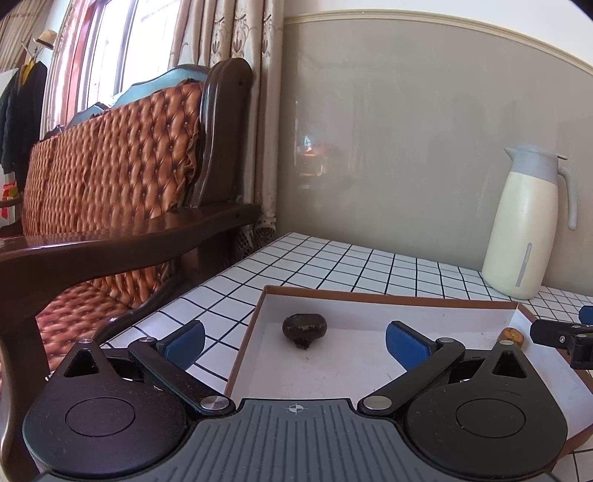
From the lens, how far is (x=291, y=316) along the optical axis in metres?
0.263

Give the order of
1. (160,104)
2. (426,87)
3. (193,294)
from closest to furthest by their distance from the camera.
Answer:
(193,294), (426,87), (160,104)

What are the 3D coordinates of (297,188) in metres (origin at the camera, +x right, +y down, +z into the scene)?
(0.003, -0.161, 0.648)

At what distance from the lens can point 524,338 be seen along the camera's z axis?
0.246m

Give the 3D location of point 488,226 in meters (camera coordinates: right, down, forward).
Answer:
(0.412, -0.063, 0.487)

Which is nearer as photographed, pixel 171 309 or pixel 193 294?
pixel 171 309

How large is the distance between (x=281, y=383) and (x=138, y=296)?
19.07 inches

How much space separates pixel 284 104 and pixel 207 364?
59.2 cm

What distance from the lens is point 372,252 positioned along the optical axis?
54.8 centimetres

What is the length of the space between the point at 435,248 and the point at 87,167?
1.017 meters

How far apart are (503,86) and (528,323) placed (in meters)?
0.487

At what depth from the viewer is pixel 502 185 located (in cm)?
45.1

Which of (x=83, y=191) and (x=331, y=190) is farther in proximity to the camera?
(x=83, y=191)

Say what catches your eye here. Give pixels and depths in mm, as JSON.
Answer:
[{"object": "dark fruit", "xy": [304, 331], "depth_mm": 251}, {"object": "tray", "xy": [371, 297], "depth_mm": 284}]

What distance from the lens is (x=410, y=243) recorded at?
573 mm

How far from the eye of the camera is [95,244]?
0.257 metres

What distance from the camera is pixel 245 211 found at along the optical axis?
0.556 m

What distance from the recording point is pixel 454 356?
0.079 meters
